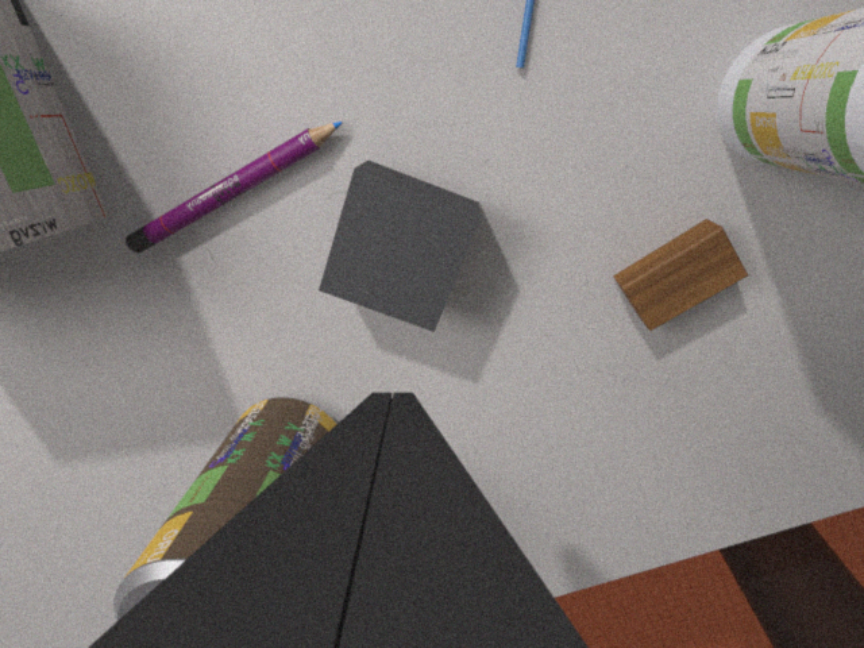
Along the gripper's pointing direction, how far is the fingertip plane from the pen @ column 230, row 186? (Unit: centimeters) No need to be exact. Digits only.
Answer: 12
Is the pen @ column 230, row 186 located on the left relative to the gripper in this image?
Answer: yes
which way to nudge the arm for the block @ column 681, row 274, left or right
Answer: right
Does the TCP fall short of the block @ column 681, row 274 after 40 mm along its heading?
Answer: yes
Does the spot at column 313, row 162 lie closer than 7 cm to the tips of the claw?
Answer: no
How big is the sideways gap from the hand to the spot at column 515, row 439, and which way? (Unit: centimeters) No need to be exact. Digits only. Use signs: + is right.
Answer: 6
